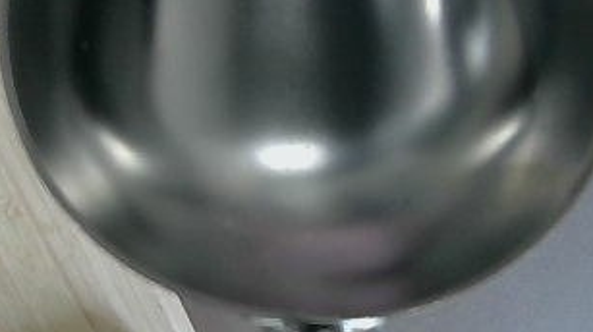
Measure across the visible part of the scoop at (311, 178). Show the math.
Physical span ≈ 8.2 cm
Opposite edges: (43, 178), (584, 178)
Apparent span = 584 - 43 = 541 px
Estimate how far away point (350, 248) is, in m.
0.12
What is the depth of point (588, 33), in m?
0.14
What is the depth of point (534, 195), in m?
0.13
